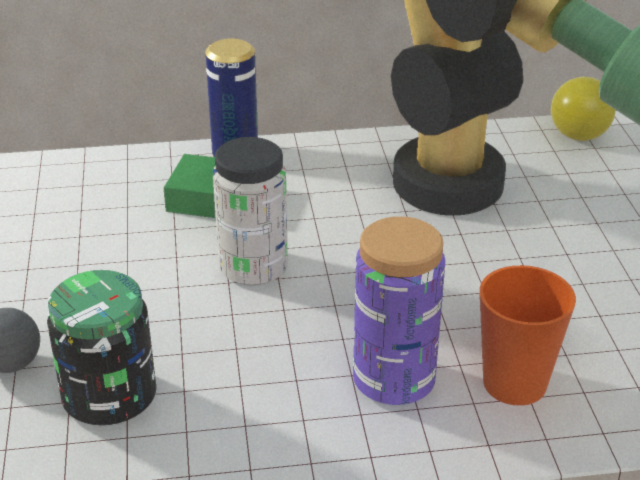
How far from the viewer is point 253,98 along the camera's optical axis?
121.0cm

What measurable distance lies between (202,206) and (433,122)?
25.4 centimetres

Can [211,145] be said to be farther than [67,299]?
Yes

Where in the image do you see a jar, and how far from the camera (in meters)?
(101, 347), 0.863 meters

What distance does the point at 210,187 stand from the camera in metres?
1.153

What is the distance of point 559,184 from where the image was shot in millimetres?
1217

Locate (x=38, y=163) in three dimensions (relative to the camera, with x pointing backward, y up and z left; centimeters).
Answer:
(-125.1, 8.6, 31.7)

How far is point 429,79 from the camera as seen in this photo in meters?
1.093

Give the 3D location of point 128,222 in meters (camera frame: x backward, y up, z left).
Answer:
(-1.157, 0.018, 0.200)

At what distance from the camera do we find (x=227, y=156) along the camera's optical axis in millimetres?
1012

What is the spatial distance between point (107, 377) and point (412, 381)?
248 mm

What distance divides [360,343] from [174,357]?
0.179 metres

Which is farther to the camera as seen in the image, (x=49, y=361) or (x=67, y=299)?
(x=49, y=361)

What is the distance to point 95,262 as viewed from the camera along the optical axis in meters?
1.101

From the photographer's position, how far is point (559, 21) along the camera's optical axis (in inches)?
36.45

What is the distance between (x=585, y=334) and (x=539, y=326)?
15.8 cm

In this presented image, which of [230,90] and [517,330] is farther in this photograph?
[230,90]

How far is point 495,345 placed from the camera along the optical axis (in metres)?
0.905
